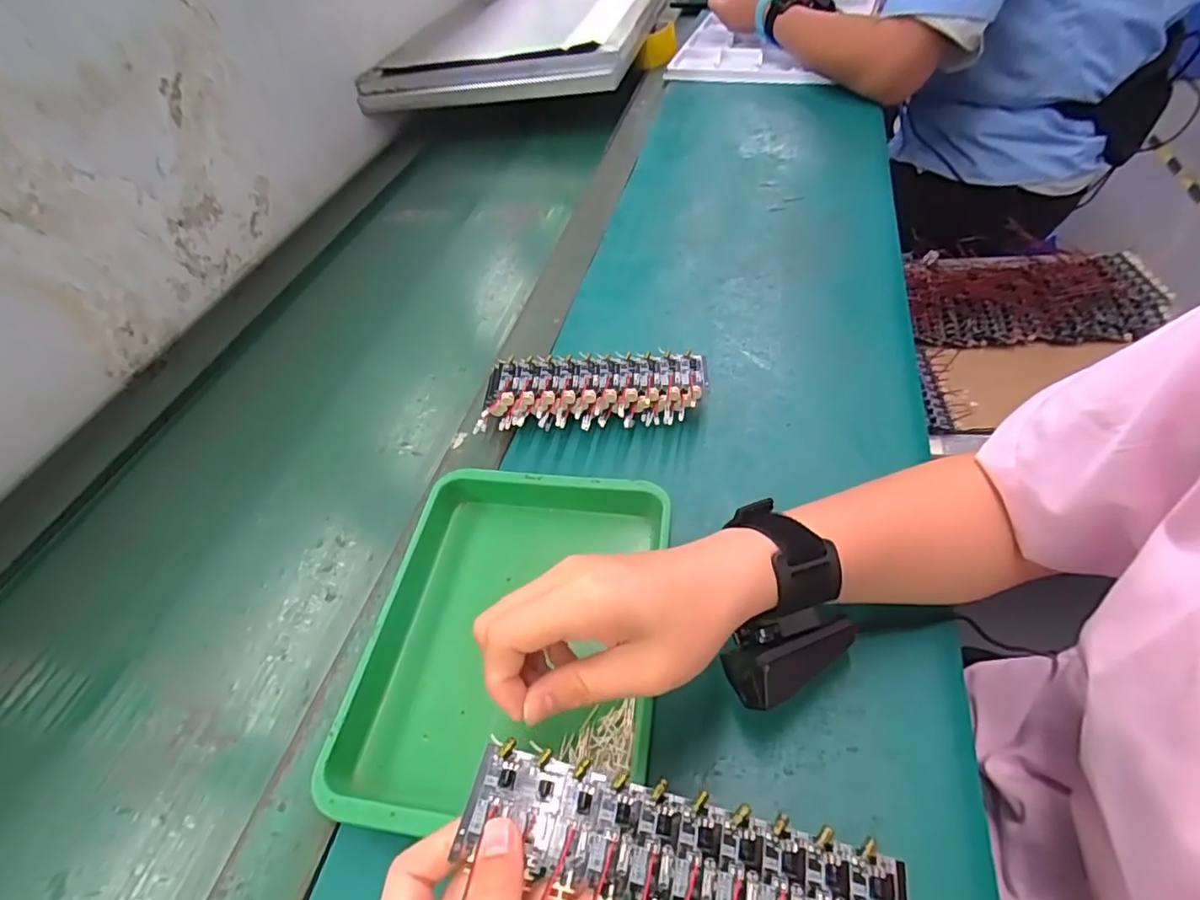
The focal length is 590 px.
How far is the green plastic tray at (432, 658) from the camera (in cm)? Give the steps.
Endpoints: (565, 476), (413, 836)
Actual span ≈ 23.1 cm
Span in the image = √((565 − 413)² + (836 − 476)²) = 391 px
Depth = focal length × actual span / span in the image = 590 × 23.1 / 391 = 34.9 cm
